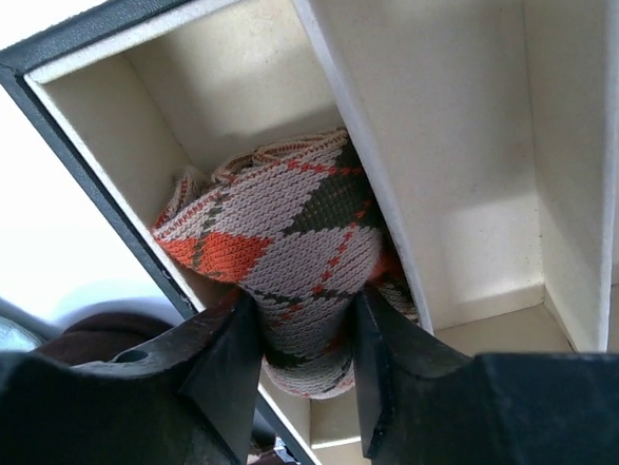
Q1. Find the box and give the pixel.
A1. 77,167

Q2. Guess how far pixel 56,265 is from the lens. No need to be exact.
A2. 7 inches.

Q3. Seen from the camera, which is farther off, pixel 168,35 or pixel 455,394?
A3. Pixel 168,35.

